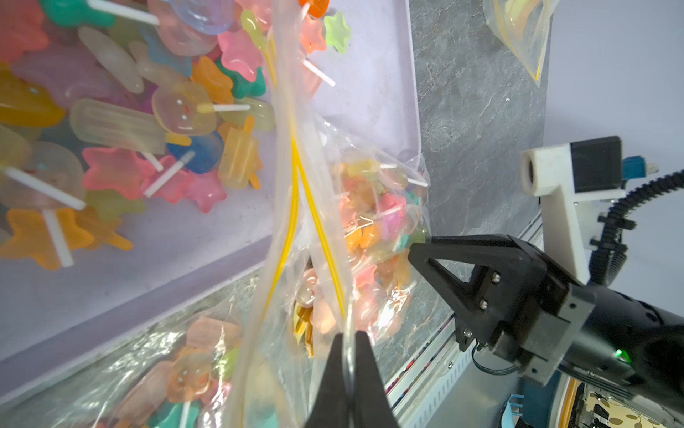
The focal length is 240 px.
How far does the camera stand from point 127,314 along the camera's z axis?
109 millimetres

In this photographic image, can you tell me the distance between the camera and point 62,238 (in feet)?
0.277

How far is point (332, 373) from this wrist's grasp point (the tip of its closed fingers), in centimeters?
2.4

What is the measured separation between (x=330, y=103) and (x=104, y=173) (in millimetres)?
118

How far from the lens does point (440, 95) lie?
23.6 centimetres

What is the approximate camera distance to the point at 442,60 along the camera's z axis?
230 millimetres

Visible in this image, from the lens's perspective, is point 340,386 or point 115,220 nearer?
point 340,386

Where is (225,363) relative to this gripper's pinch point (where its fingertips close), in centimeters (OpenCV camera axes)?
(-6.8, 3.0, 4.1)

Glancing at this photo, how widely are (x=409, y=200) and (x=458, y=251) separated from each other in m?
0.047

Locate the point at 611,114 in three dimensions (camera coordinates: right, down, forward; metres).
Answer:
(0.448, -0.151, 0.401)

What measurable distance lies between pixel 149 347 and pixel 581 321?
8.89 inches

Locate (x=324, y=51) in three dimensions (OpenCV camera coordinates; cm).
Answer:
(-1.2, -9.2, 14.9)

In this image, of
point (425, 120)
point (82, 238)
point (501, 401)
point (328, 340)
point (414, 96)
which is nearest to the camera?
point (82, 238)

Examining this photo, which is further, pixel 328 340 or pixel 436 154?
pixel 436 154

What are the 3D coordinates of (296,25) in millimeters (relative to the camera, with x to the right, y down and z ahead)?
(-26, -96, 133)

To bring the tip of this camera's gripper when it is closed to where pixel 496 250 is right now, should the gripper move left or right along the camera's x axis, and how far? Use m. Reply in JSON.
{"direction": "right", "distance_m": 0.101}

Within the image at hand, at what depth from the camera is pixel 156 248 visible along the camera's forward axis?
11.4cm

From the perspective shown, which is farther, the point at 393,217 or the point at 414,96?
the point at 414,96

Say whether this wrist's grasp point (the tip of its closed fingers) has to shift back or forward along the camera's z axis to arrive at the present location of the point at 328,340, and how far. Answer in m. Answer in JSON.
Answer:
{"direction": "forward", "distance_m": 0.054}

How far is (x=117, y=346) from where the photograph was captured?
0.112 metres

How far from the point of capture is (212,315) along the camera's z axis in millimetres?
134

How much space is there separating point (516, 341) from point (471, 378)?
321 mm

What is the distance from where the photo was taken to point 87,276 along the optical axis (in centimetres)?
10.1

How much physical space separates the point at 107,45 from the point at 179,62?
0.069 ft

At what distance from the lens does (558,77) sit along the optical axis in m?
0.422

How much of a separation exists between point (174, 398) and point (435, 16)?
12.44 inches

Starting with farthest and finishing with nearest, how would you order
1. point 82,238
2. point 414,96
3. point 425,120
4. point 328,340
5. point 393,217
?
1. point 425,120
2. point 414,96
3. point 393,217
4. point 328,340
5. point 82,238
